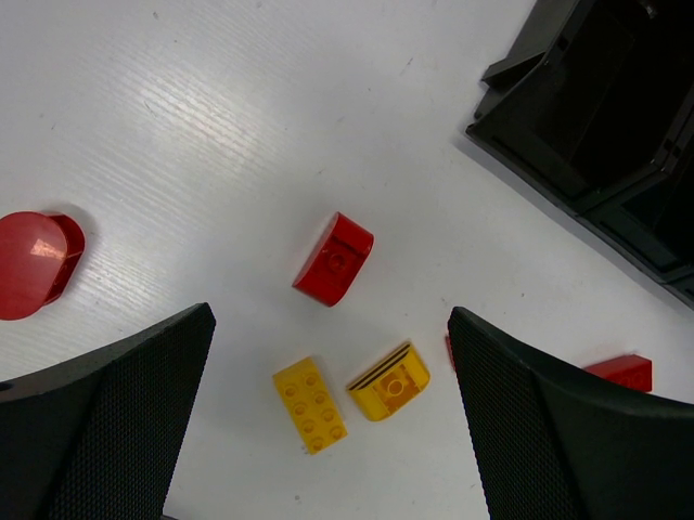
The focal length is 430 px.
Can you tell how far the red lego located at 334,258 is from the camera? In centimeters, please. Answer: Approximately 29.4cm
